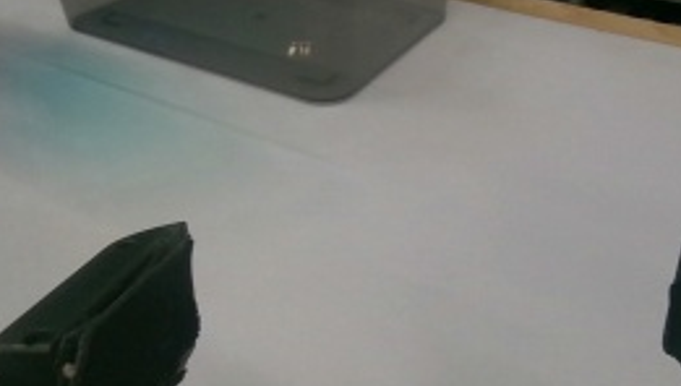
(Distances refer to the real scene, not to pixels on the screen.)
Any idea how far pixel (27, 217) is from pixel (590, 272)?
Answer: It comes to 23.5 cm.
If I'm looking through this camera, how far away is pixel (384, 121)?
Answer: It's 30.6 cm away.
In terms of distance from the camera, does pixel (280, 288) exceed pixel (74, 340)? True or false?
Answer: True.
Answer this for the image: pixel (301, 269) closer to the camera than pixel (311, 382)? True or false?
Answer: False.
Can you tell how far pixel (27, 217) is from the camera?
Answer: Around 24.8 cm.
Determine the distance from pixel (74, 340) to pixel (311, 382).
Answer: It's about 12.9 cm.
